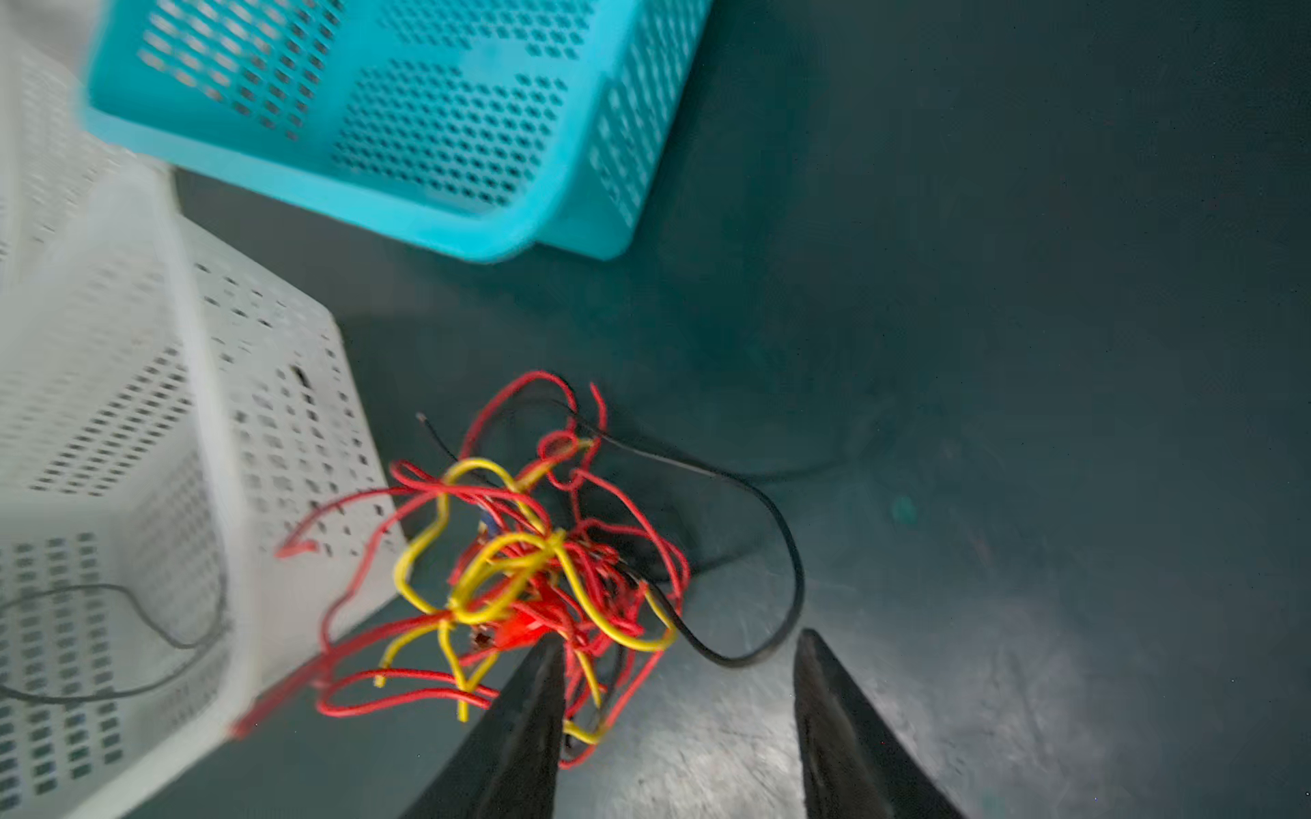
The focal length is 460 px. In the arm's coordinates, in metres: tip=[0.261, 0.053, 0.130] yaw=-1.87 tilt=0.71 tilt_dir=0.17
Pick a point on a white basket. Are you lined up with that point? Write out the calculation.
White basket: pixel (207, 462)
Going straight down, the gripper lands at: (772, 561)
Error right in the image ≈ -0.204 m
Error up in the image ≈ 0.038 m
Image right, in the arm's axes = (cos(yaw), sin(yaw)) = (cos(-1.87), sin(-1.87)) = (-0.295, -0.956)
Image up, in the arm's axes = (-sin(yaw), cos(yaw)) = (0.956, -0.295)
Move = error right × image right + error up × image up = -0.204 × (-0.295, -0.956) + 0.038 × (0.956, -0.295) = (0.097, 0.184) m
Target = tip + move = (0.261, 0.053) + (0.097, 0.184) = (0.358, 0.237) m
Length of the move = √(0.097² + 0.184²) = 0.208 m
Lined up (within 0.02 m)? 0.208 ≥ 0.02, so no
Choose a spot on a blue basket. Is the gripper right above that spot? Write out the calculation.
Blue basket: pixel (466, 126)
Going straight down, the gripper lands at: (772, 561)
Error right in the image ≈ -0.192 m
Error up in the image ≈ 0.246 m
Image right, in the arm's axes = (cos(yaw), sin(yaw)) = (cos(-1.87), sin(-1.87)) = (-0.295, -0.956)
Image up, in the arm's axes = (-sin(yaw), cos(yaw)) = (0.956, -0.295)
Move = error right × image right + error up × image up = -0.192 × (-0.295, -0.956) + 0.246 × (0.956, -0.295) = (0.292, 0.111) m
Target = tip + move = (0.261, 0.053) + (0.292, 0.111) = (0.553, 0.164) m
Length of the move = √(0.292² + 0.111²) = 0.312 m
Lined up (within 0.02 m)? 0.312 ≥ 0.02, so no
